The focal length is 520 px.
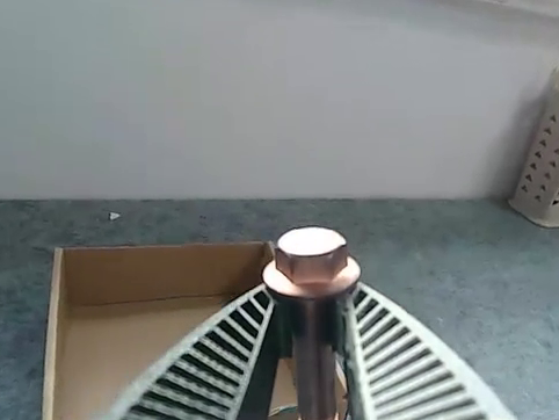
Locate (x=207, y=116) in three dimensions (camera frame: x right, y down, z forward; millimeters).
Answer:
(-67, -87, 495)

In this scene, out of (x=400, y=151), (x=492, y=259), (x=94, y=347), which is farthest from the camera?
(x=400, y=151)

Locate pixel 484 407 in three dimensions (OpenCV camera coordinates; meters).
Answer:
(0.033, 0.032, 0.082)

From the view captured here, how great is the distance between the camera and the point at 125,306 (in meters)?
0.382

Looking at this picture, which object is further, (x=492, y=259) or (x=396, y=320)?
(x=492, y=259)

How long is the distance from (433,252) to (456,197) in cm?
15.8

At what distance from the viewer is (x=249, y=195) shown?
1.828 feet

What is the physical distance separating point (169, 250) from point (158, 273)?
0.069 feet

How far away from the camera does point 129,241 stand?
1.493 ft

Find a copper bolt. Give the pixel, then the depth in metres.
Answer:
(312, 259), 0.118 metres

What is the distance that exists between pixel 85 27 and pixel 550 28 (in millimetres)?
483

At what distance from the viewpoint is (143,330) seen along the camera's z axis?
0.366 m

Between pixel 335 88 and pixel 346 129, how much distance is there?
0.049 meters

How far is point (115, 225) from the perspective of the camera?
0.472 m

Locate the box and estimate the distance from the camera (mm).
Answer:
(142,317), 376 mm

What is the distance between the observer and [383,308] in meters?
0.112

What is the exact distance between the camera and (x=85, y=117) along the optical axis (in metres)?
0.461

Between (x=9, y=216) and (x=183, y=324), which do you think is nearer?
(x=183, y=324)

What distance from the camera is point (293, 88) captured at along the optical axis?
0.509m
